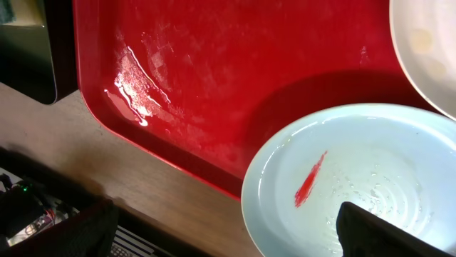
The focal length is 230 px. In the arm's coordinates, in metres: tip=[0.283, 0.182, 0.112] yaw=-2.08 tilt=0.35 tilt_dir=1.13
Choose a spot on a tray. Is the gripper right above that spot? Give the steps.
Tray: pixel (203, 71)
Going straight down, the gripper lands at: (274, 111)
Error right in the image ≈ -0.065 m
Error up in the image ≈ 0.028 m
Image right, in the arm's axes = (cos(yaw), sin(yaw)) = (cos(-2.08), sin(-2.08)) = (-0.487, -0.873)
Image up, in the arm's axes = (-sin(yaw), cos(yaw)) = (0.873, -0.487)
Move = error right × image right + error up × image up = -0.065 × (-0.487, -0.873) + 0.028 × (0.873, -0.487) = (0.056, 0.043) m
Goal = tip + move = (0.283, 0.182) + (0.056, 0.043) = (0.339, 0.225) m
Distance to move = √(0.056² + 0.043²) = 0.071 m
Lined up (within 0.02 m)? 0.071 ≥ 0.02, so no
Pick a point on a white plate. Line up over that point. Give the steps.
White plate: pixel (422, 18)
Going straight down, the gripper lands at: (274, 111)
Error right in the image ≈ 0.079 m
Error up in the image ≈ 0.073 m
Image right, in the arm's axes = (cos(yaw), sin(yaw)) = (cos(-2.08), sin(-2.08)) = (-0.487, -0.873)
Image up, in the arm's axes = (-sin(yaw), cos(yaw)) = (0.873, -0.487)
Move = error right × image right + error up × image up = 0.079 × (-0.487, -0.873) + 0.073 × (0.873, -0.487) = (0.025, -0.105) m
Goal = tip + move = (0.283, 0.182) + (0.025, -0.105) = (0.308, 0.077) m
Distance to move = √(0.025² + (-0.105)²) = 0.108 m
Lined up before the move (within 0.02 m)? 0.108 ≥ 0.02, so no
